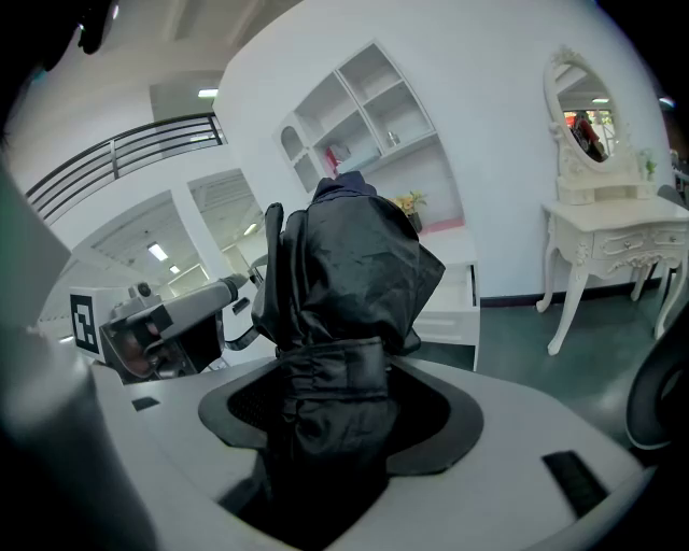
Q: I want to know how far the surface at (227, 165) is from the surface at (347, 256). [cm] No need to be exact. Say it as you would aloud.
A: two hundred fifty-six centimetres
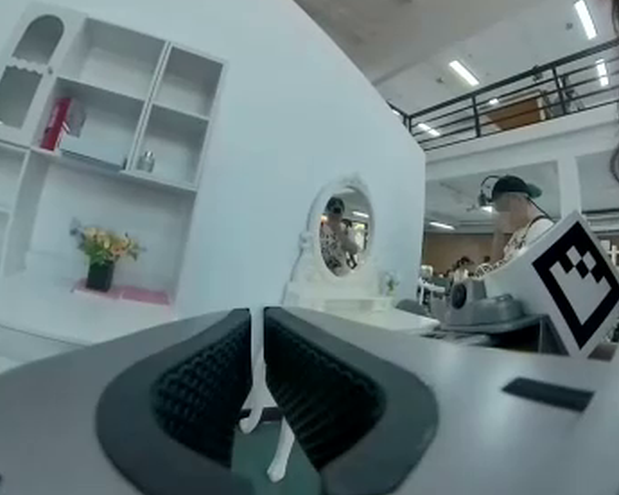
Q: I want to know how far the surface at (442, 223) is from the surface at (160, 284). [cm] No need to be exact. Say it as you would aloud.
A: six hundred nine centimetres
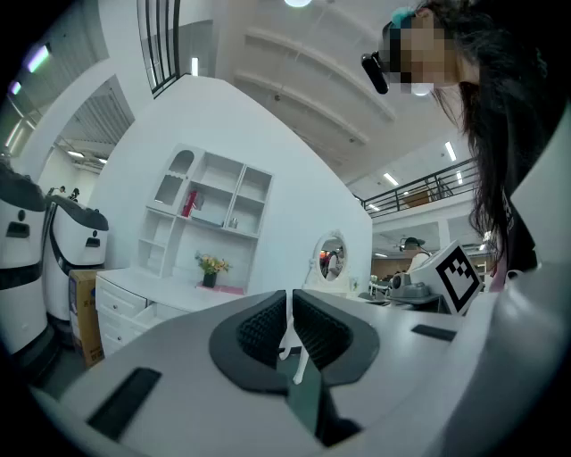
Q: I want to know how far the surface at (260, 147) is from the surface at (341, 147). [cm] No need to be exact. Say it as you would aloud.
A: four hundred sixty-one centimetres
